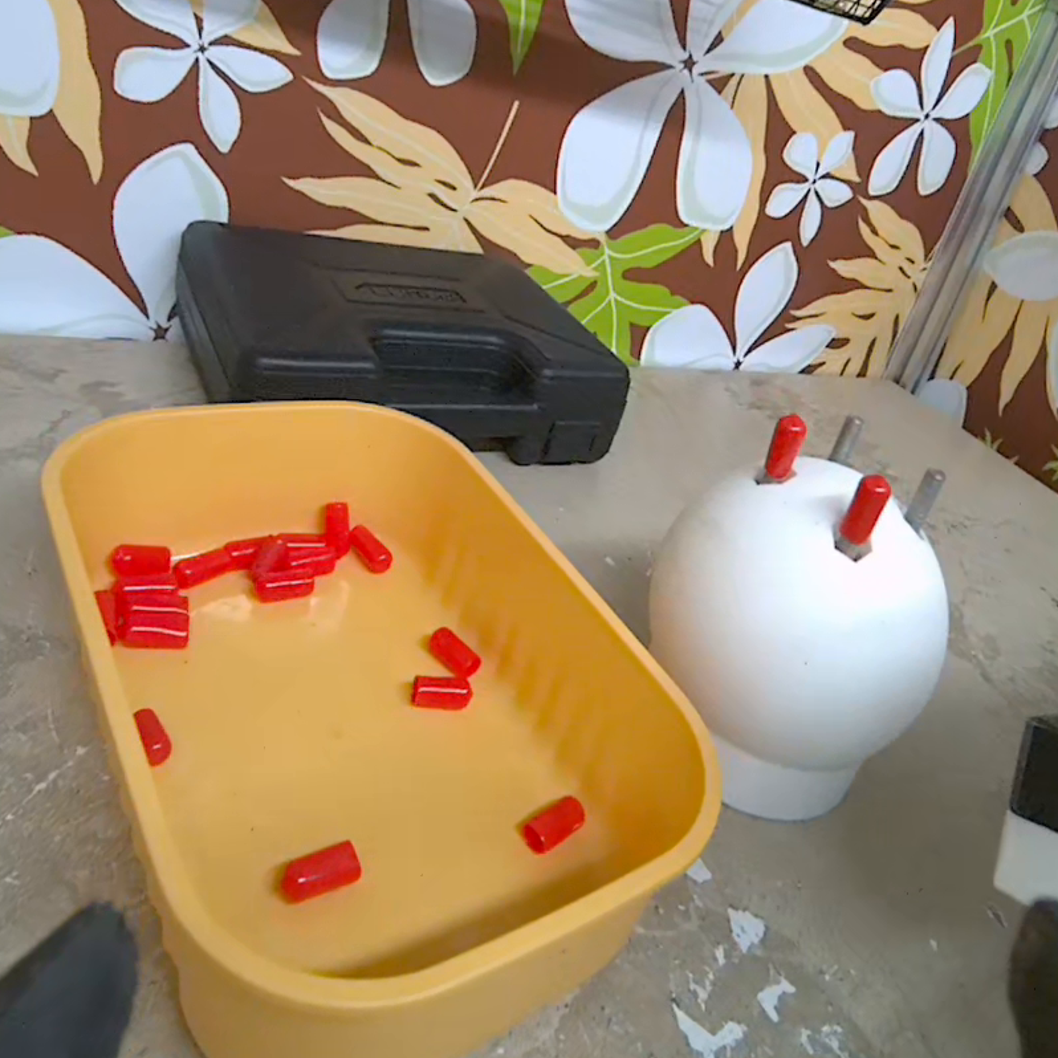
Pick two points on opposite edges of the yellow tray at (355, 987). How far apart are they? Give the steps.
True size ≈ 16.2 cm
Edge pixels: (124, 792), (643, 649)
Size in the image = √((643 − 124)² + (792 − 649)²) = 538 px
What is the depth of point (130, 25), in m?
0.493
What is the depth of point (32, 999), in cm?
7.9
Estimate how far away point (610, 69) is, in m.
0.641
